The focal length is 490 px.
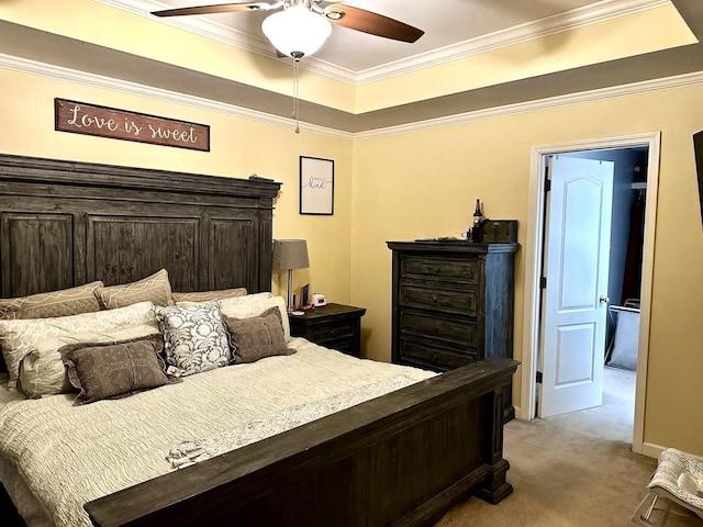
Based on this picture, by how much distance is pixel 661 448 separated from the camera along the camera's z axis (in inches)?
123

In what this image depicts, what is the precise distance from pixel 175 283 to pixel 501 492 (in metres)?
2.47

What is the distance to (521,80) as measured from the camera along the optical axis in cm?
315

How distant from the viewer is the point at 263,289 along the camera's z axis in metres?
3.97

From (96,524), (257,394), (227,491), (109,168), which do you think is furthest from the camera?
(109,168)

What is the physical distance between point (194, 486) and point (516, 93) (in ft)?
10.5

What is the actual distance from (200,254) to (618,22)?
3019 mm

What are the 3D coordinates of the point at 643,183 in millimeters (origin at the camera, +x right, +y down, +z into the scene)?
(3281, -896, 5531)

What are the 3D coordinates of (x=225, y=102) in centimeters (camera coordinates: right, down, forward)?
(-95, -122, 372)

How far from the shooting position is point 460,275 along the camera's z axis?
358cm

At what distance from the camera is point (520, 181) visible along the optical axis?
12.2 ft

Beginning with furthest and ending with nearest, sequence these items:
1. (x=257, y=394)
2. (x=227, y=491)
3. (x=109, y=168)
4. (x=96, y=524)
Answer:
1. (x=109, y=168)
2. (x=257, y=394)
3. (x=227, y=491)
4. (x=96, y=524)

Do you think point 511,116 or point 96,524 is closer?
point 96,524

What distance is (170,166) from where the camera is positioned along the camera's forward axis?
3502 mm

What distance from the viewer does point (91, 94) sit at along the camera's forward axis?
3119 mm

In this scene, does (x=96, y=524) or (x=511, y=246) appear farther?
(x=511, y=246)

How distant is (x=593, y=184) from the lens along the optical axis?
3.98m

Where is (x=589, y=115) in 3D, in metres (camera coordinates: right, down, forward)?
(1.63, -1.01, 3.36)

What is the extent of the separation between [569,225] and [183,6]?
3069mm

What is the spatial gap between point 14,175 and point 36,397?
4.27 ft

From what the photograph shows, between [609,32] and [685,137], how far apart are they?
0.82 meters

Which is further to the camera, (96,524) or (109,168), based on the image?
(109,168)

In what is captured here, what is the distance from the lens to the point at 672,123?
303 centimetres
